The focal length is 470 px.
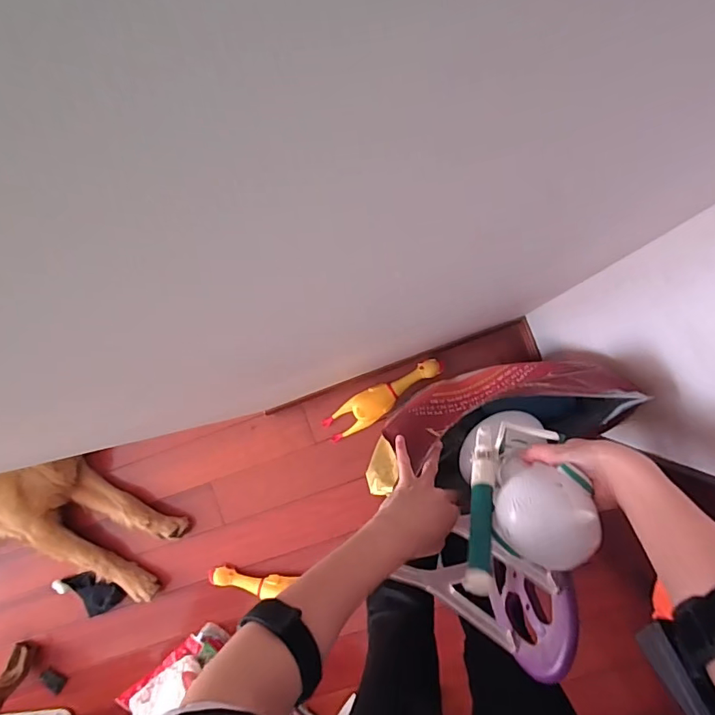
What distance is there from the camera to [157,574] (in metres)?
1.26

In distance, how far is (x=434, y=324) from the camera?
809 mm

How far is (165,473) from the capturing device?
133.9cm

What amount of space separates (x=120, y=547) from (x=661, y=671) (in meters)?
1.32

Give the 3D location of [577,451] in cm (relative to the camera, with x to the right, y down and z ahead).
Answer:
(20.9, 8.9, 44.2)

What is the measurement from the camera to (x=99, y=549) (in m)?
1.27

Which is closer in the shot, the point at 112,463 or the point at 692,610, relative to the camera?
the point at 692,610

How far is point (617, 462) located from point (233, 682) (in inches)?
13.53

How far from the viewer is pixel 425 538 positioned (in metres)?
0.47

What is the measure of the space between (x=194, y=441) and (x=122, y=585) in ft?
1.38

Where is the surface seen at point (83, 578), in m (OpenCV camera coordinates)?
(-0.771, 0.622, 1.316)

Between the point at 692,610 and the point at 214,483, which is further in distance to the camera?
the point at 214,483

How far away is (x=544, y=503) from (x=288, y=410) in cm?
89.5

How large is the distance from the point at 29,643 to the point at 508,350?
157.5 cm

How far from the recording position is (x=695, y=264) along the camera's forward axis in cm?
42.3

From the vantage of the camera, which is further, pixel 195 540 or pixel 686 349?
pixel 195 540

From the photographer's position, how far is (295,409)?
4.064 feet

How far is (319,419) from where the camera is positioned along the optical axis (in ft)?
4.01

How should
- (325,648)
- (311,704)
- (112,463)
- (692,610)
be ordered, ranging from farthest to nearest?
1. (112,463)
2. (311,704)
3. (325,648)
4. (692,610)

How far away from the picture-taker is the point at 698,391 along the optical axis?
496 mm

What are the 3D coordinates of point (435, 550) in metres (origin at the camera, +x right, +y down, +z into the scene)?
(0.081, 0.202, 0.489)

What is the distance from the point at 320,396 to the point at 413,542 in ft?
2.55

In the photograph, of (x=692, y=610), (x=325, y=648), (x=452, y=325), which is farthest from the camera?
(x=452, y=325)
